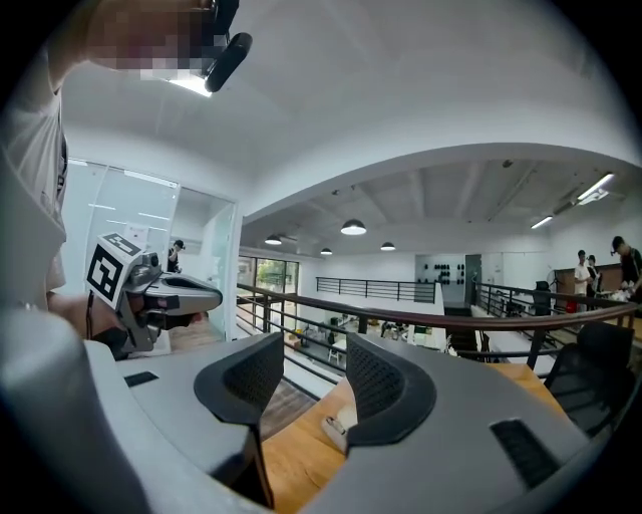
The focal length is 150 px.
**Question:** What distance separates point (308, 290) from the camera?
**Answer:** 852.3 centimeters.

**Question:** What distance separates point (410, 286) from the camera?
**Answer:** 611.3 centimeters.

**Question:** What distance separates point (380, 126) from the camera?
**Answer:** 111.7 centimeters.

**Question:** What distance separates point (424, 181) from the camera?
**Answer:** 328.9 centimeters.

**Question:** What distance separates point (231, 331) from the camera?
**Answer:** 219.0 centimeters.

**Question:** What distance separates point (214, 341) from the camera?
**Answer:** 208.2 centimeters.

